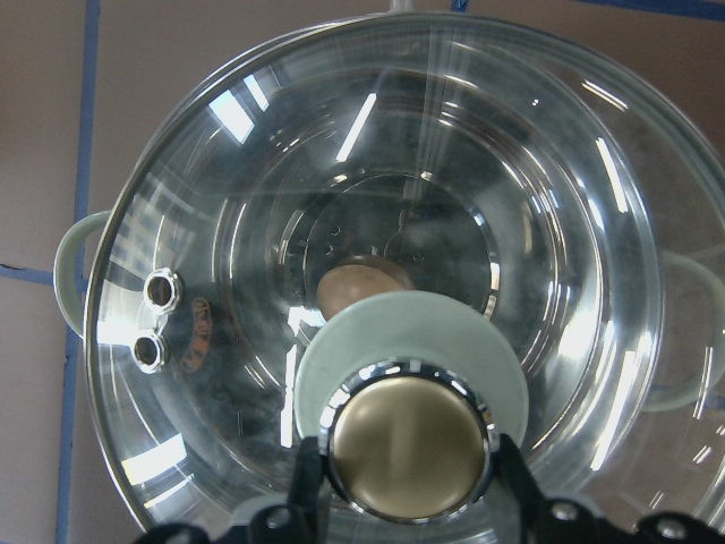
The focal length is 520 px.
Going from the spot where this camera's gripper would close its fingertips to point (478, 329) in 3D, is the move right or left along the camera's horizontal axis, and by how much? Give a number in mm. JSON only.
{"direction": "right", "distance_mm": 23}

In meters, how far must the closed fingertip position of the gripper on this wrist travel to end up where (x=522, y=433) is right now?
0.04

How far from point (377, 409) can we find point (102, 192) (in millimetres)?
318

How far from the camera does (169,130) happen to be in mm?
198

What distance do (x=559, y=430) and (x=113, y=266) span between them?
0.21 metres

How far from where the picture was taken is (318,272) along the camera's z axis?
30.4 centimetres

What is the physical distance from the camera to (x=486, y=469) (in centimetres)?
13.7

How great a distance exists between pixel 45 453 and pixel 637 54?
51.3 centimetres

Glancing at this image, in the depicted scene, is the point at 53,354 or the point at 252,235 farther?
the point at 53,354

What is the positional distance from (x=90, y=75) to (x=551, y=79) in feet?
1.03

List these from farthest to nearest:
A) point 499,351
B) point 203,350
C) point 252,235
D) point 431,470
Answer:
1. point 252,235
2. point 203,350
3. point 499,351
4. point 431,470

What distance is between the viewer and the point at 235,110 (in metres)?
0.21

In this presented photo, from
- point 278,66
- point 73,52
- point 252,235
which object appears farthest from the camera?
point 73,52

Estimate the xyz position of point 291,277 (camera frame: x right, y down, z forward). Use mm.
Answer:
(-44, 5, 299)

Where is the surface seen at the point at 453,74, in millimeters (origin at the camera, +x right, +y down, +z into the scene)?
(35, -82, 220)

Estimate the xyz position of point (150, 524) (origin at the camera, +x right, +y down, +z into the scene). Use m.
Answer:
(-0.083, 0.097, 0.198)

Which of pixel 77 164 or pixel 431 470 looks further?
pixel 77 164

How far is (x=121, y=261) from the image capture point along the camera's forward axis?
0.684ft

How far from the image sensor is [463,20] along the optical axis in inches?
7.43

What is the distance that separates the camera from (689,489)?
20.7 cm

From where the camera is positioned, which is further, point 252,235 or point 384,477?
point 252,235

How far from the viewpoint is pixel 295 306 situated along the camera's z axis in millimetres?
301

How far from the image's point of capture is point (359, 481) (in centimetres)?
13.8

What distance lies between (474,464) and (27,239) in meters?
0.38

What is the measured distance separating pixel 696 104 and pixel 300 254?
257 mm

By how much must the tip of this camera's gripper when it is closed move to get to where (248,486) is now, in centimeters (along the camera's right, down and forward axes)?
(-6.5, 3.7, 7.4)

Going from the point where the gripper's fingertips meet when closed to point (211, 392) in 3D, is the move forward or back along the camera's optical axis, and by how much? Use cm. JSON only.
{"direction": "forward", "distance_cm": 8.2}
